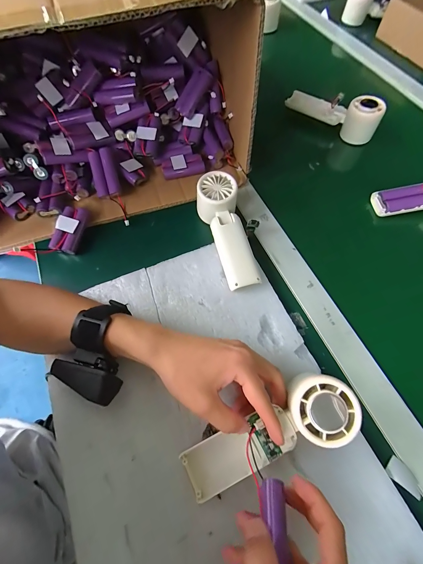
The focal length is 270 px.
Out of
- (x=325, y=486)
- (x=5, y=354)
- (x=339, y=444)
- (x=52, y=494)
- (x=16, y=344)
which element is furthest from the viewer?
(x=5, y=354)

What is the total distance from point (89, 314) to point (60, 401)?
99mm

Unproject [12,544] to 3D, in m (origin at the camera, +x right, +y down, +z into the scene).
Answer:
(-0.154, 0.204, 0.206)

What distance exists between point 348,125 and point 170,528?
610mm

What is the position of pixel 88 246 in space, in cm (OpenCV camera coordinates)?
(-17.8, -5.1, 38.2)

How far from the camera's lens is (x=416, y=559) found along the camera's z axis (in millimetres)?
222

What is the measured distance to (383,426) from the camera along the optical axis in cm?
27.7

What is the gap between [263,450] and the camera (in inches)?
9.50

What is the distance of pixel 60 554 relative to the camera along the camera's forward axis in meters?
0.313

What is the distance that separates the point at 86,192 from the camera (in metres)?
0.405

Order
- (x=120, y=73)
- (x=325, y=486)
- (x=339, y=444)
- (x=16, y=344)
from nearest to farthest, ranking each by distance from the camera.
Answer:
(x=339, y=444)
(x=325, y=486)
(x=16, y=344)
(x=120, y=73)

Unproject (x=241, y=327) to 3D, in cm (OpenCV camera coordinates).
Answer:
(3.5, 5.5, 31.7)

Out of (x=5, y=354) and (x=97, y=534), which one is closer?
(x=97, y=534)

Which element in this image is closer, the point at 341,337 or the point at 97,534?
the point at 97,534

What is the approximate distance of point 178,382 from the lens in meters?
0.225

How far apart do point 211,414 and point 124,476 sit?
0.375 ft

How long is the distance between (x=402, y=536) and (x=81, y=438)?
0.303 metres

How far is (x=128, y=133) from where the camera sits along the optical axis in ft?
1.363

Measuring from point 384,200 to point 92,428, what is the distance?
0.480m

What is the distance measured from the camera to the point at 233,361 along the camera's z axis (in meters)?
0.233

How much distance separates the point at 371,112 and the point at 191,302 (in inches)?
16.88

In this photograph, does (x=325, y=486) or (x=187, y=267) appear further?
(x=187, y=267)

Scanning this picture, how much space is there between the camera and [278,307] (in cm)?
32.4
